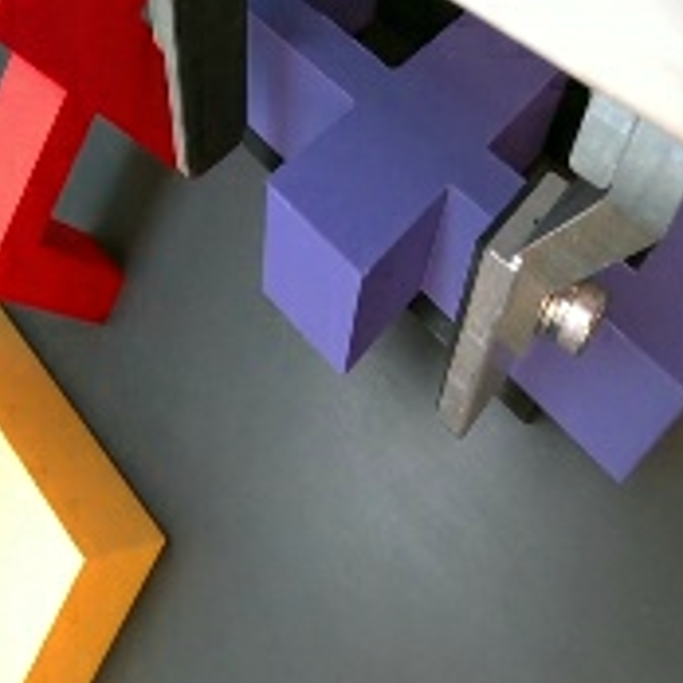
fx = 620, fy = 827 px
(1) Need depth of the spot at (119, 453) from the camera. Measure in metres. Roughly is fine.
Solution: 0.27 m
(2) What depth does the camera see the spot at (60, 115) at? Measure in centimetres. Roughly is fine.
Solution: 21 cm
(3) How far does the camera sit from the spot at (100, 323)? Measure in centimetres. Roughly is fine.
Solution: 27 cm
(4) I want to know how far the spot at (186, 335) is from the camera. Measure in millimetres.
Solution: 260 mm
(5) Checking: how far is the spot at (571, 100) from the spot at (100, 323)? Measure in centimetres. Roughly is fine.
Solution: 20 cm
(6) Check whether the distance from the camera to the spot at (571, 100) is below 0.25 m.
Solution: yes
